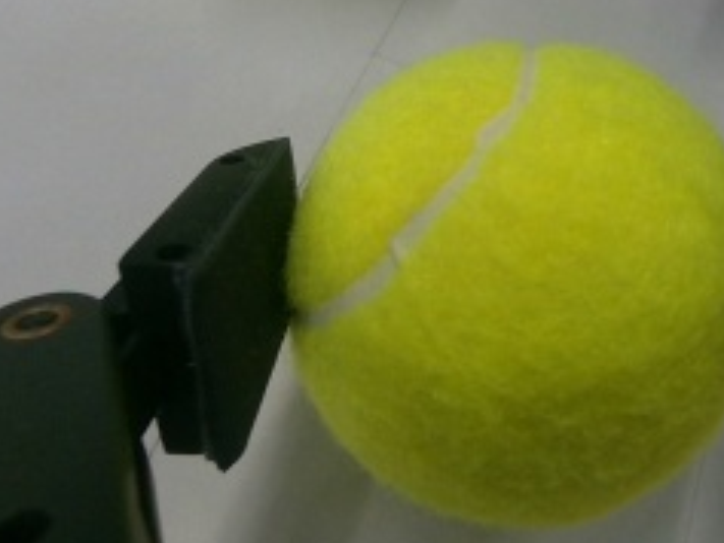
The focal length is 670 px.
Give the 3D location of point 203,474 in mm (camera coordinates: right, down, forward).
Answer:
(-26, 34, 119)

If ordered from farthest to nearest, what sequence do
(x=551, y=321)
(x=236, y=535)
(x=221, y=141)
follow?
1. (x=221, y=141)
2. (x=236, y=535)
3. (x=551, y=321)

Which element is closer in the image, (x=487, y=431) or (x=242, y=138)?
(x=487, y=431)

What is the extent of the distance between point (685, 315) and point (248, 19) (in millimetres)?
123

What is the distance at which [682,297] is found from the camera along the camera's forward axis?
69 mm

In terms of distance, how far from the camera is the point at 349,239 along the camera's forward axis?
0.269 feet

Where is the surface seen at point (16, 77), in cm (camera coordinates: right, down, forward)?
(-7.1, -4.1, 15.0)

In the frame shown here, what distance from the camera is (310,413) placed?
0.400 feet

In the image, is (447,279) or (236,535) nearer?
(447,279)

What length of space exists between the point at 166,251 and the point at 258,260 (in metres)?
0.01

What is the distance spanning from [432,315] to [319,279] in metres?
0.02

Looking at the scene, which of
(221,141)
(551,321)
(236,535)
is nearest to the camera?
(551,321)

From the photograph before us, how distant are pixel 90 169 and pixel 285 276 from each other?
0.212 feet

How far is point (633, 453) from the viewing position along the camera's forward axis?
74 millimetres

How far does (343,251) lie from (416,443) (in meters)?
0.03

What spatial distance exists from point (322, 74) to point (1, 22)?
0.229ft

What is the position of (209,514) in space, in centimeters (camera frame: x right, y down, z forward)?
(-2.4, 4.0, 11.6)

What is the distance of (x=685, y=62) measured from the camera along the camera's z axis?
0.490ft

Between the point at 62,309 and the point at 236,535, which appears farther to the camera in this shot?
the point at 236,535

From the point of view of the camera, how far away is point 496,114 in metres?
0.08

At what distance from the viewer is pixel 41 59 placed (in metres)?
0.15

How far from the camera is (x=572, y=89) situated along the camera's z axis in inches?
3.02

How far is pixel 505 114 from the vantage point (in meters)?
0.08
